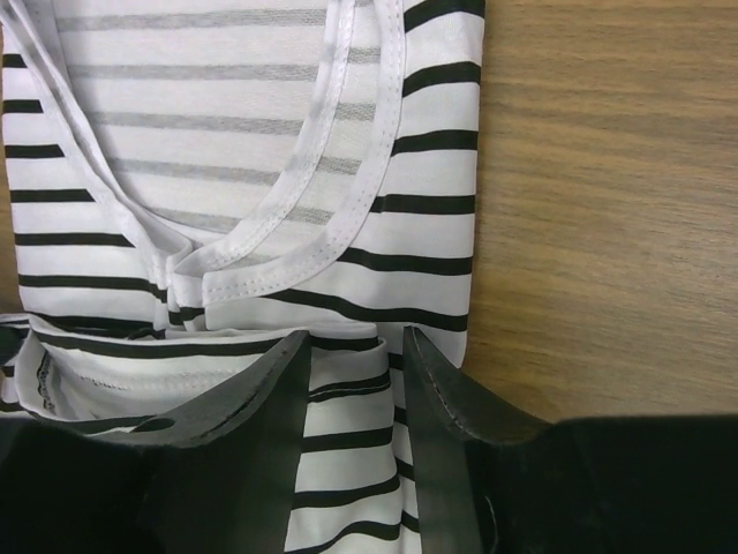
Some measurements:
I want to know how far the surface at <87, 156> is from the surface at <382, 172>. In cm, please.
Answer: 12.1 cm
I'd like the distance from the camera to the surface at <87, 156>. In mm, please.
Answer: 178 mm
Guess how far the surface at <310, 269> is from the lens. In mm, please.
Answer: 158 mm
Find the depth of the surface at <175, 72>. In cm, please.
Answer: 16.4 cm
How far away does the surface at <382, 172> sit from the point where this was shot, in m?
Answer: 0.145 m
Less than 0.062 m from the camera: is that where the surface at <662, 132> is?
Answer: nope
